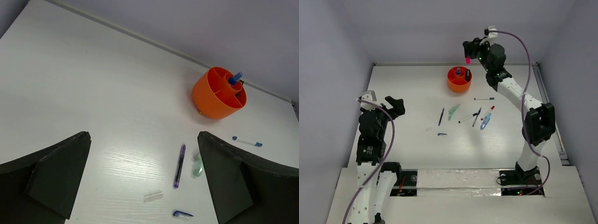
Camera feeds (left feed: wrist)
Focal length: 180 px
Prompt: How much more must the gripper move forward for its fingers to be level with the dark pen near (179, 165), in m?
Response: 0.10

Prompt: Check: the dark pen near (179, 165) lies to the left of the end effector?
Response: nope

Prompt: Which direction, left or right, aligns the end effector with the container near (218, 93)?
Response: right

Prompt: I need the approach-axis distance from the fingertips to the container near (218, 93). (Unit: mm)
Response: 293

